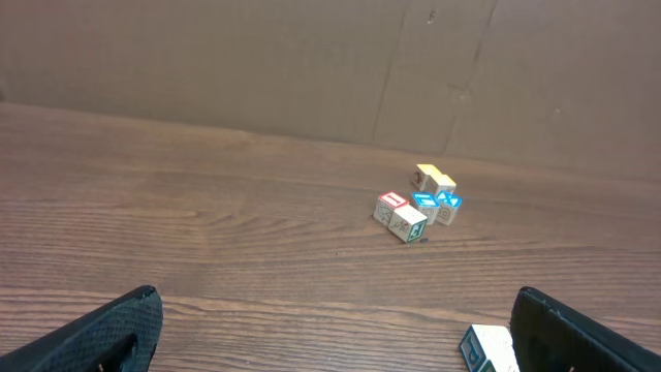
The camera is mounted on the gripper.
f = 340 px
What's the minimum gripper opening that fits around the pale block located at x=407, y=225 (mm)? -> 43 millimeters
